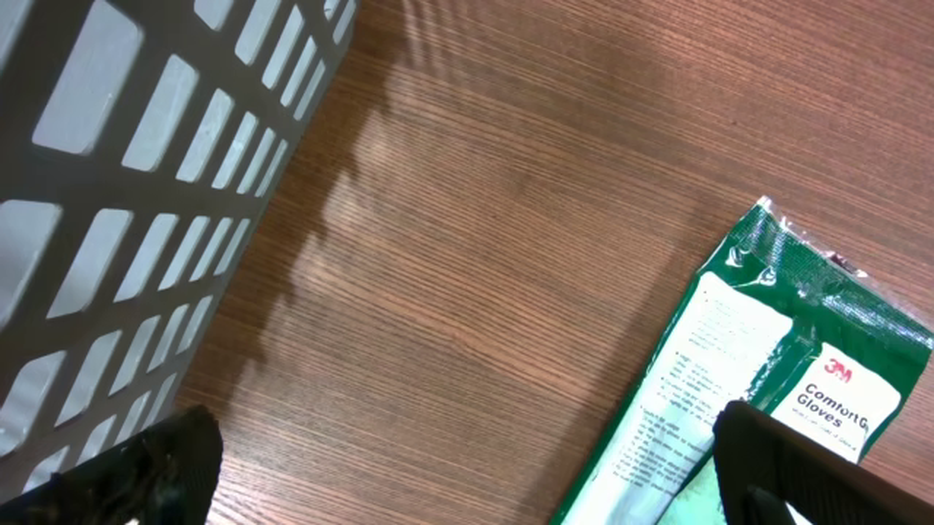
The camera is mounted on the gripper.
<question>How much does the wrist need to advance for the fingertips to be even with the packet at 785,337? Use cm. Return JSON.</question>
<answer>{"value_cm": 13}</answer>
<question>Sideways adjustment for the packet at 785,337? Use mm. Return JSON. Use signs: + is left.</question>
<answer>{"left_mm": -165}</answer>
